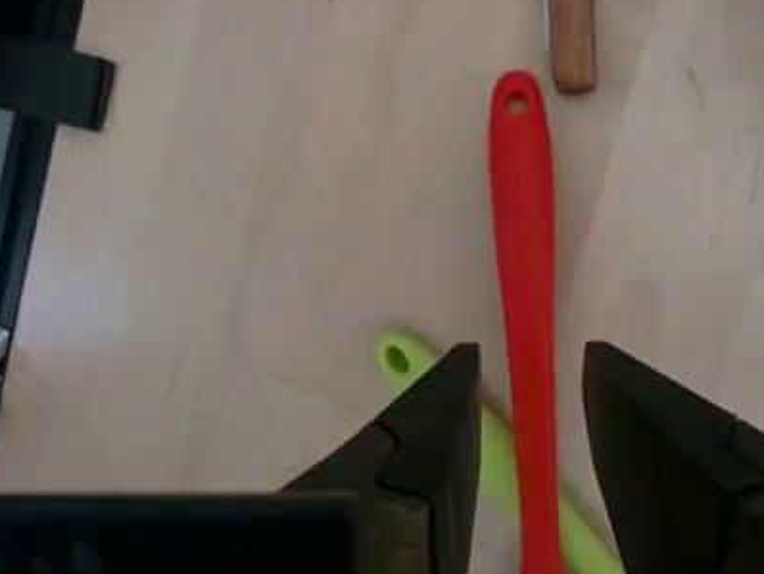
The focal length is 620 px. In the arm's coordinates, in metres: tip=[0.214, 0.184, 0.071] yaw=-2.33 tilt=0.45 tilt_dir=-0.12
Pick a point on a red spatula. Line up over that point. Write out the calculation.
Red spatula: pixel (521, 240)
Going straight down, the gripper lands at: (577, 326)
Offset right in the image ≈ -0.014 m
Offset up in the image ≈ 0.025 m
Image right, in the arm's axes = (cos(yaw), sin(yaw)) = (cos(-2.33), sin(-2.33)) = (-0.688, -0.725)
Image up, in the arm's axes = (-sin(yaw), cos(yaw)) = (0.725, -0.688)
Move = offset right × image right + offset up × image up = -0.014 × (-0.688, -0.725) + 0.025 × (0.725, -0.688) = (0.028, -0.007) m
Goal = tip + move = (0.214, 0.184) + (0.028, -0.007) = (0.242, 0.177) m
Length of the move = √(0.028² + (-0.007)²) = 0.029 m
Lined up before the move (within 0.02 m)? 0.029 ≥ 0.02, so no
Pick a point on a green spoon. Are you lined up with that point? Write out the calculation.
Green spoon: pixel (404, 363)
Going straight down, the gripper lands at: (577, 326)
Offset right in the image ≈ -0.051 m
Offset up in the image ≈ -0.012 m
Image right, in the arm's axes = (cos(yaw), sin(yaw)) = (cos(-2.33), sin(-2.33)) = (-0.688, -0.725)
Image up, in the arm's axes = (-sin(yaw), cos(yaw)) = (0.725, -0.688)
Move = offset right × image right + offset up × image up = -0.051 × (-0.688, -0.725) + (-0.012) × (0.725, -0.688) = (0.026, 0.045) m
Goal = tip + move = (0.214, 0.184) + (0.026, 0.045) = (0.240, 0.229) m
Length of the move = √(0.026² + 0.045²) = 0.052 m
Lined up (within 0.02 m)? 0.052 ≥ 0.02, so no
